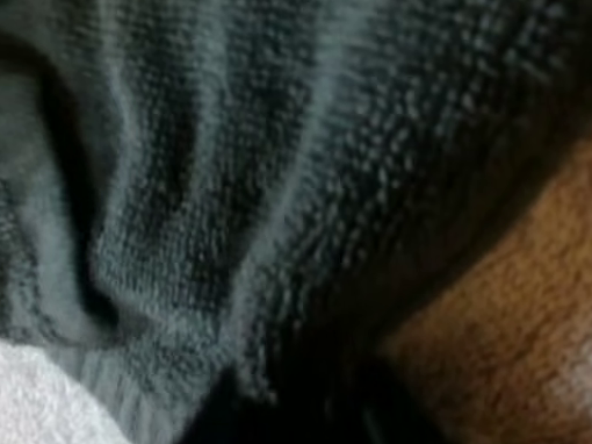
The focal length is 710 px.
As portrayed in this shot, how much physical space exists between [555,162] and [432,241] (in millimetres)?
20

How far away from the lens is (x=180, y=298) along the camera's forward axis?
128 mm

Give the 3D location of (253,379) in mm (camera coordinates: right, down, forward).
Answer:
(-6, 23, 102)

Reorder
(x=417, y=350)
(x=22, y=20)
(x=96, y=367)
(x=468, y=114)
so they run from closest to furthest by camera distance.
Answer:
(x=468, y=114) < (x=417, y=350) < (x=22, y=20) < (x=96, y=367)

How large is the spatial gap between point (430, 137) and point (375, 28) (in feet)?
0.053

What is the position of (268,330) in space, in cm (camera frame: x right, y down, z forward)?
(-0.4, 1.6, 10.5)

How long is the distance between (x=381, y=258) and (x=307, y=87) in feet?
0.092

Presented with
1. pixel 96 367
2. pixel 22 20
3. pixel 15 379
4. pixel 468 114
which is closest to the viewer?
pixel 468 114

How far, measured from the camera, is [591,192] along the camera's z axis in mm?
100

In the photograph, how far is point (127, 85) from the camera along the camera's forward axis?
127mm

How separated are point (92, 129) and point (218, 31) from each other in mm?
37

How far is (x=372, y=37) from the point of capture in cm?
9.6

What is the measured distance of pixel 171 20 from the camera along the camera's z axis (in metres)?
0.118

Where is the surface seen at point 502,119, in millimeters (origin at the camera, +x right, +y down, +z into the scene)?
(26, -13, 92)

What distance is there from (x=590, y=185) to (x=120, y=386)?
106mm

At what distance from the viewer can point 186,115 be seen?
12.2 cm

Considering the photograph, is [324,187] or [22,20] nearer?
[324,187]

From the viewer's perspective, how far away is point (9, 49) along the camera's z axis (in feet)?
0.456

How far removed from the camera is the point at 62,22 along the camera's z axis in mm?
133

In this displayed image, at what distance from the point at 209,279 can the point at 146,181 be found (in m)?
0.021

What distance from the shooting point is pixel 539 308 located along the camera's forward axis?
0.345 feet

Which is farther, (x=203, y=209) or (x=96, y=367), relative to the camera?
(x=96, y=367)
